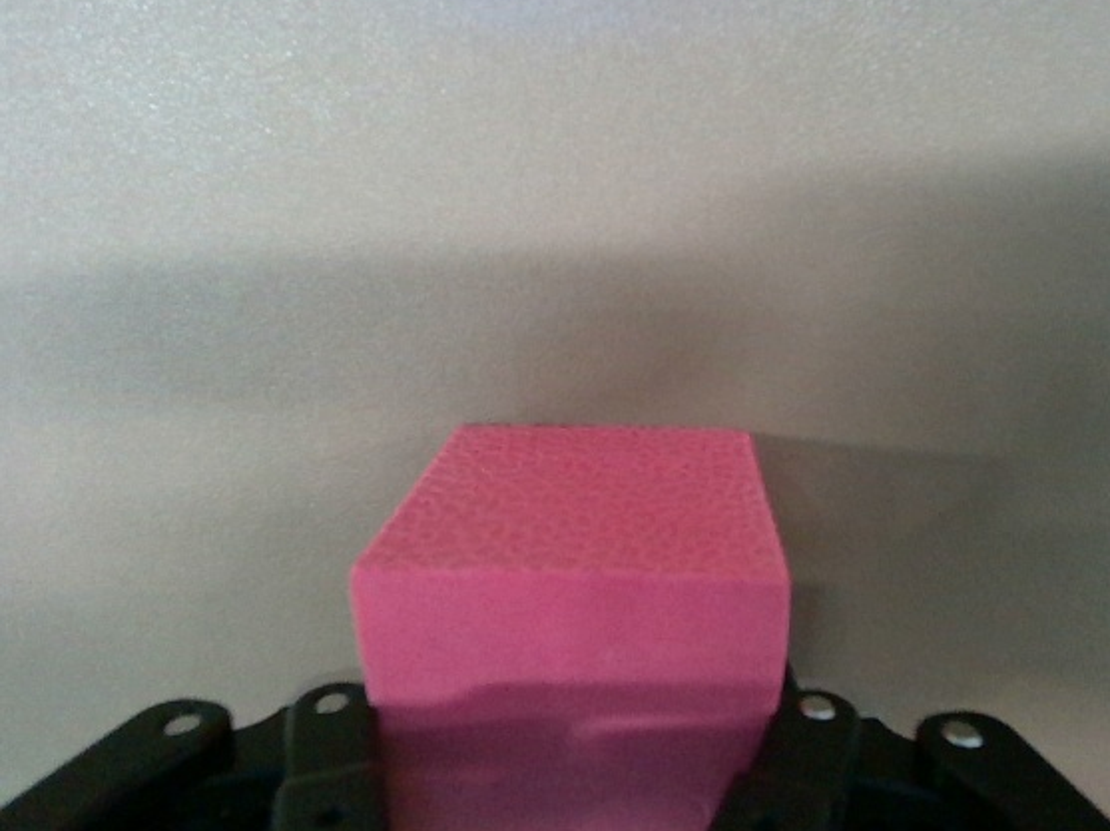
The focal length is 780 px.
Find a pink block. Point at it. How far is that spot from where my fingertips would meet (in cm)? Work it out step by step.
Where the fingertips would meet: pixel (595, 657), depth ≈ 16.4 cm
Pink block: pixel (572, 590), depth ≈ 10.6 cm
Forward = object depth − fingertip depth = 10.6 − 16.4 = -5.8 cm
Right of the fingertips ≈ 0.1 cm
Down from the fingertips ≈ -3.1 cm
Straight-line distance = √(forward² + right² + down²) = √((-5.8)² + 0.1² + (-3.1)²) = 6.6 cm
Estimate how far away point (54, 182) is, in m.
0.15
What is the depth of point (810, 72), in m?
0.14
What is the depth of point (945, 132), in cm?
13.8
